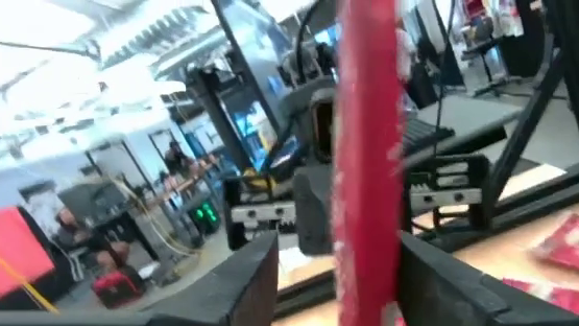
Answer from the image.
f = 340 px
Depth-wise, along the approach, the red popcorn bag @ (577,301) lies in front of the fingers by 210 mm.
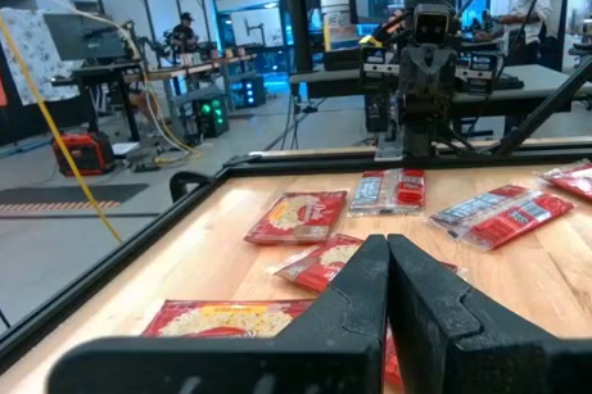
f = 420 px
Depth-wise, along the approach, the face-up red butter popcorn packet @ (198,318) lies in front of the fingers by 210 mm.
